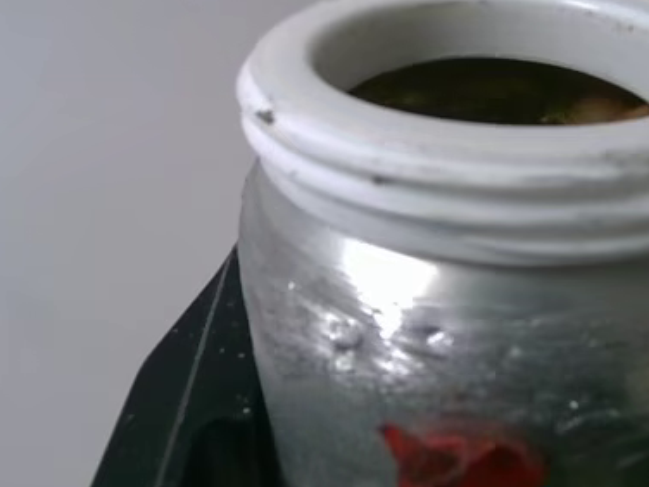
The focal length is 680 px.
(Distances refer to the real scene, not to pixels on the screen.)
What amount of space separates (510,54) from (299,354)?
36 mm

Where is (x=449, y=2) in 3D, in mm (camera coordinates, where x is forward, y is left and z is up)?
(64, -12, 23)

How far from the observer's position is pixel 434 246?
0.05 meters

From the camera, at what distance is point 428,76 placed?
68 mm

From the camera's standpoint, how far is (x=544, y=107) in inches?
2.70

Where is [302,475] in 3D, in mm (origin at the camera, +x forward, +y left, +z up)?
(64, 2, -21)

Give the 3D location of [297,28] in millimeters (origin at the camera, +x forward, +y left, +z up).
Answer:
(61, 2, 20)

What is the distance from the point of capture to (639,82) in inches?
2.43

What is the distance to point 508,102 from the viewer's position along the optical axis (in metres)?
0.07

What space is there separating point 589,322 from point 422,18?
0.107 feet

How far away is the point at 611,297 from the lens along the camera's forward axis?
0.05 meters

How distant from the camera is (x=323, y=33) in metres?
0.06

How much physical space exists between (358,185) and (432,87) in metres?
0.02

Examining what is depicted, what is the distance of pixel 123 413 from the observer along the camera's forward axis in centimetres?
6.4

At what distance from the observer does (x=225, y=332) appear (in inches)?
2.74

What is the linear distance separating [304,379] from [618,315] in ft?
0.09

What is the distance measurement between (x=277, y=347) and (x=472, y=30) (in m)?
0.04

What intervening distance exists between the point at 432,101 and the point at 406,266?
0.078 feet
